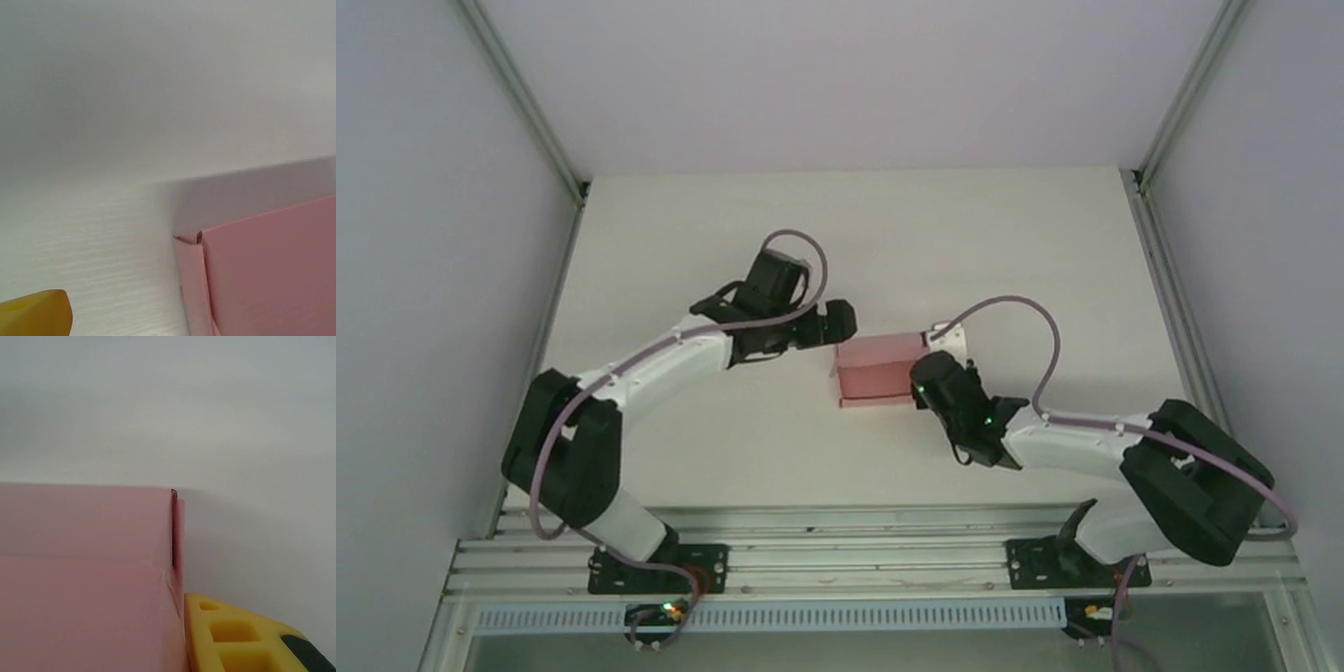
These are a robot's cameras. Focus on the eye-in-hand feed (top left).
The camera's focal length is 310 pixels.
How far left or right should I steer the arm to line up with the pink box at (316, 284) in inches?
1.9 inches to the right
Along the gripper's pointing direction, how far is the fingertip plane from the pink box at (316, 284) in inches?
1.8 inches
